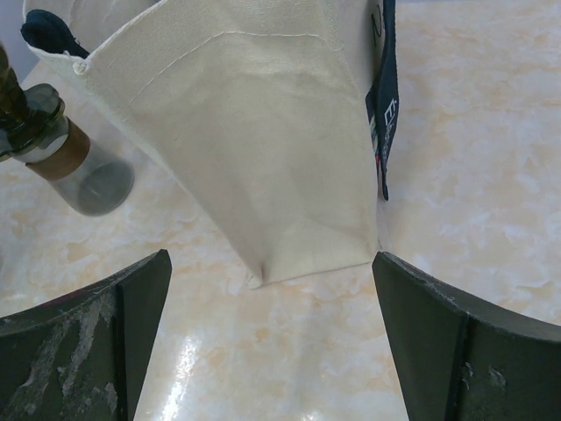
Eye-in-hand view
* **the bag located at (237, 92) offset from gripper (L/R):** Left by 21 mm.
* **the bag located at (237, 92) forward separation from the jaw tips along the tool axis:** 102 mm.
